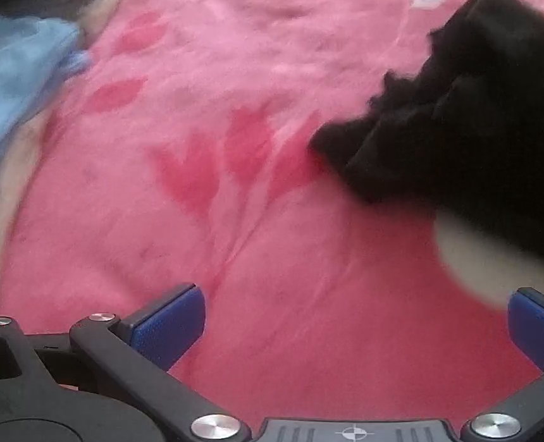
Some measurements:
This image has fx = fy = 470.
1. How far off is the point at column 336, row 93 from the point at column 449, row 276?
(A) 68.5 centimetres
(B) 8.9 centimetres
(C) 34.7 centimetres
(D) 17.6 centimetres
(D)
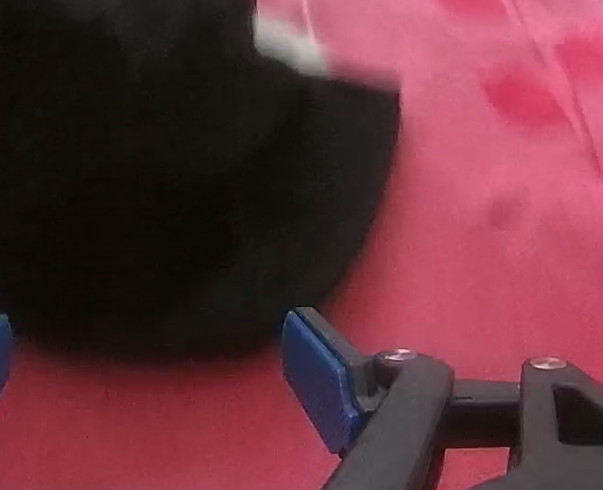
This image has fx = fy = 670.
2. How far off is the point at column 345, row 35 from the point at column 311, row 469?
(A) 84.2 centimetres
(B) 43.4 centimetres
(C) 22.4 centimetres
(C)
